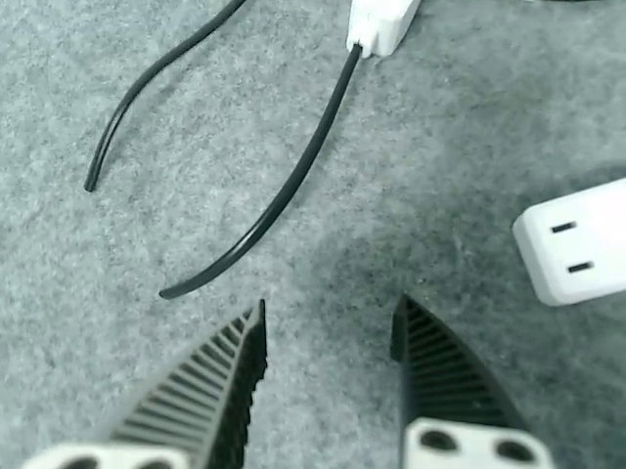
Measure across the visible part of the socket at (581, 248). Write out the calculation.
Actual size ≈ 3.0 cm
Endpoints: (566, 196), (596, 297)
Size in pixels = √((596 - 566)² + (297 - 196)²) = 105 px
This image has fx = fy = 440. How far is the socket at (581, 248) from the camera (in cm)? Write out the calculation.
Distance from the camera = focal length × actual size / size in pixels = 440 × 3.0 / 105 = 12.6 cm
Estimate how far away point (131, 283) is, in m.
0.18
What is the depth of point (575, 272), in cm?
12.5
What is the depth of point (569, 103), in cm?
15.2
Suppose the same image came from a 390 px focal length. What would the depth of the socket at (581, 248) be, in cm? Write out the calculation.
Distance from the camera = focal length × actual size / size in pixels = 390 × 3.0 / 105 = 11.1 cm
